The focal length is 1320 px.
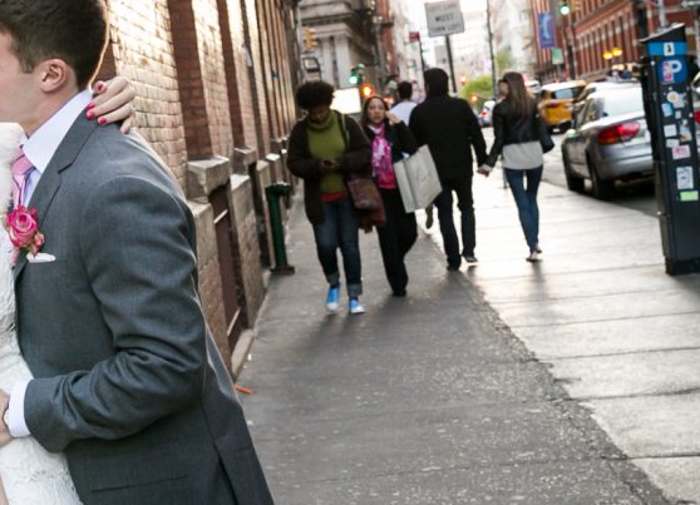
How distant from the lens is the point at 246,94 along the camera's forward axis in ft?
51.9

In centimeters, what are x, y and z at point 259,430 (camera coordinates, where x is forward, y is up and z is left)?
(754, -103, 52)

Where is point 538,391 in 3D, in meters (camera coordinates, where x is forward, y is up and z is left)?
(7.77, -0.82, -1.10)

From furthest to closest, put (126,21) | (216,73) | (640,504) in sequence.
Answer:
(216,73)
(126,21)
(640,504)

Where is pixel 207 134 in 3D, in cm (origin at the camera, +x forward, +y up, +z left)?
(1084, 97, 118)

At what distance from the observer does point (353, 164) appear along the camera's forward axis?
1155cm

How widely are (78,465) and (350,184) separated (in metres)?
9.09

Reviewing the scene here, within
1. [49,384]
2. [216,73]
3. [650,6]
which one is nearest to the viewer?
[49,384]

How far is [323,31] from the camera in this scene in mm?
55842

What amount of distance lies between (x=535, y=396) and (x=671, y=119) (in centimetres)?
463

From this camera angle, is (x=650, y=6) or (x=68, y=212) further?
(x=650, y=6)

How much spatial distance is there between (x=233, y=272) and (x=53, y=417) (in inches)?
341

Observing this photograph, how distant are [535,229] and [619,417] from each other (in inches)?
271

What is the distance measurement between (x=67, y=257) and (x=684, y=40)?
377 inches

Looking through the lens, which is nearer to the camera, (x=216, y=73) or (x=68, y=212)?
(x=68, y=212)

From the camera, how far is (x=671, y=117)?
11483 millimetres

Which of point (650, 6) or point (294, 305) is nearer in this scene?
point (294, 305)

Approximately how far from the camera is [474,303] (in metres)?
11.4

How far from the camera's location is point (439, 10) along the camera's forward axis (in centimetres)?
6082

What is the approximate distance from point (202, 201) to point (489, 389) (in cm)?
242

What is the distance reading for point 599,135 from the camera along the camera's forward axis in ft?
66.7

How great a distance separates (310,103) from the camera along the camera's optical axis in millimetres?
11501

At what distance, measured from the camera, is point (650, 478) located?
5.87 meters
